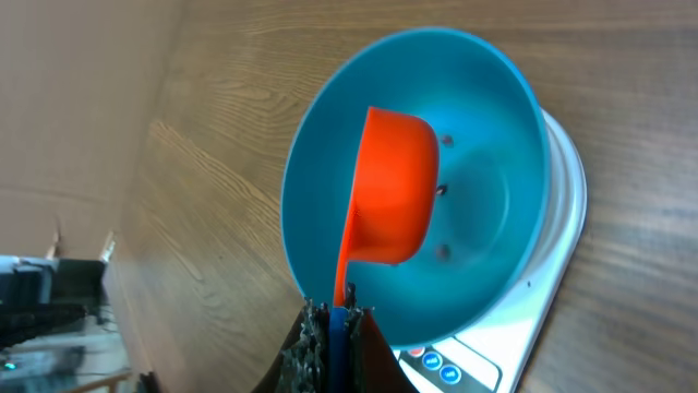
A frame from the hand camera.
<question>What's the as-the-crow-flies distance from point (370, 276) to point (659, 242)? Report lengths in inches. Answer in JSON.</question>
<answer>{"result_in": 6.4}</answer>
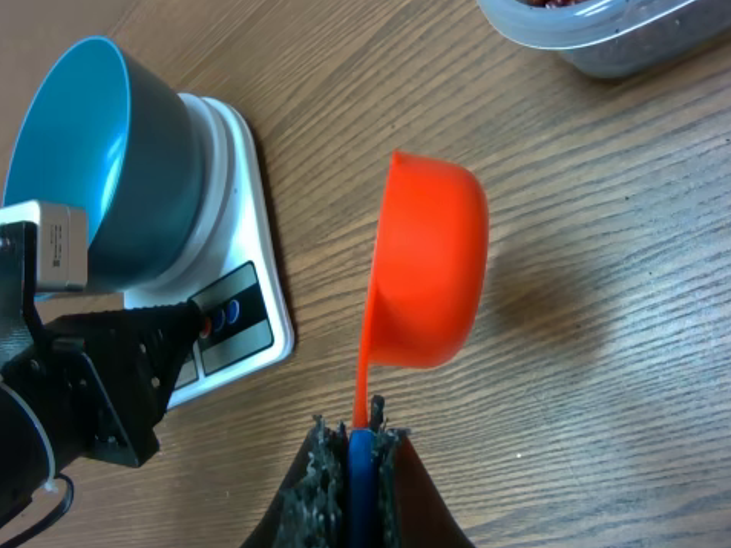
<question>What's the as-the-crow-flies distance from point (576, 231) to point (604, 242)? Report lengths in inches. Answer in JSON.</question>
<answer>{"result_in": 0.5}</answer>
